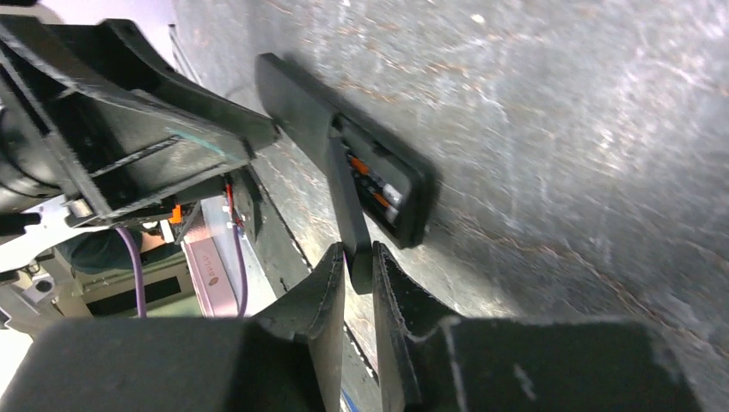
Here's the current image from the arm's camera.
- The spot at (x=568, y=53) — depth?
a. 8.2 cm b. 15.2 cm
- a
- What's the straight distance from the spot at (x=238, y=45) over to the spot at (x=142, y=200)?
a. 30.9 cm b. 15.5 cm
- b
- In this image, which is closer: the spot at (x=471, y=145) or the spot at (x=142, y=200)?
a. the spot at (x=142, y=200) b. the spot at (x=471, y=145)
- b
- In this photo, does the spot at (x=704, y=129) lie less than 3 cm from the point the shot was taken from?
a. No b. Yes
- a
